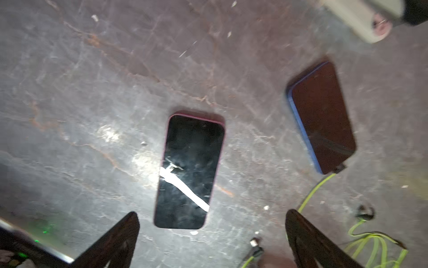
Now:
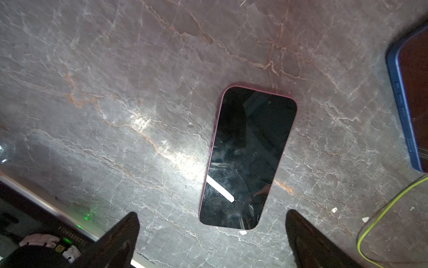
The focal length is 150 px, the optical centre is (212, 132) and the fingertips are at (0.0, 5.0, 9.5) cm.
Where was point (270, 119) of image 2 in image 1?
[206, 139]
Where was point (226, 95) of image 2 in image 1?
[170, 121]
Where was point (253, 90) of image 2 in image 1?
[192, 117]
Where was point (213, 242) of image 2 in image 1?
[168, 244]
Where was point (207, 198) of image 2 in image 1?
[159, 204]
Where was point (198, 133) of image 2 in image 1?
[151, 150]
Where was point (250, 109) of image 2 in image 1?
[190, 131]
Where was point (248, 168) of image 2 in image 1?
[192, 177]
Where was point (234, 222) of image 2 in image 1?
[184, 224]
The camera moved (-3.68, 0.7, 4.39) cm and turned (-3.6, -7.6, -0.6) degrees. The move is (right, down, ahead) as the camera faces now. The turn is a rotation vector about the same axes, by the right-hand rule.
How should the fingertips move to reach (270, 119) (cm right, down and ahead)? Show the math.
In image 1: (206, 139)
Lens distortion: small
Without the rotation = (206, 139) rotated by (3.6, 7.6, 0.6) degrees = (226, 130)
Disparity in x = 226 − 270 = -44 px
Pixels from centre = 226 − 212 = 14 px
Depth = (focal length × move right − pixels from centre × move ahead) ÷ disparity = (150 × (-3.68) − 14 × 4.39) ÷ (-44) = (-552 − 61.46) ÷ (-44) = -613.46 ÷ (-44) = 13.9 cm
Right of the camera = (x − centre x) × depth ÷ focal length = (270 − 212) × 13.9 ÷ 150 = 5.4 cm
Down from the camera = (y − centre y) × depth ÷ focal length = (119 − 132) × 13.9 ÷ 150 = -1.2 cm
Offset = (right, down, depth) − fingertips = (5.4, -1.2, 13.9) − (0.0, 5.0, 9.5) = (5.4, -6.2, 4.4) cm
Between the fingers? no
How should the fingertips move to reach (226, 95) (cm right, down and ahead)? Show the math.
In image 1: (170, 121)
Lens distortion: small
Without the rotation = (170, 121) rotated by (3.6, 7.6, 0.6) degrees = (191, 112)
Disparity in x = 191 − 226 = -35 px
Pixels from centre = 191 − 212 = -21 px
Depth = (focal length × move right − pixels from centre × move ahead) ÷ disparity = (150 × (-3.68) − (-21) × 4.39) ÷ (-35) = (-552 − (-92.19)) ÷ (-35) = -459.81 ÷ (-35) = 13.1 cm
Right of the camera = (x − centre x) × depth ÷ focal length = (226 − 212) × 13.1 ÷ 150 = 1.2 cm
Down from the camera = (y − centre y) × depth ÷ focal length = (95 − 132) × 13.1 ÷ 150 = -3.2 cm
Offset = (right, down, depth) − fingertips = (1.2, -3.2, 13.1) − (0.0, 5.0, 9.5) = (1.2, -8.2, 3.6) cm
Between the fingers? no
